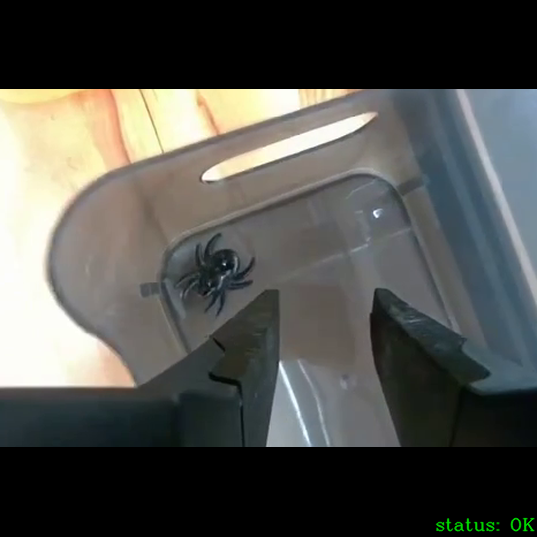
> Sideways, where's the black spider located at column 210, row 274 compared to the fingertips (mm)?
left by 49 millimetres
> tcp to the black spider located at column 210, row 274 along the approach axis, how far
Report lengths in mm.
roughly 57 millimetres
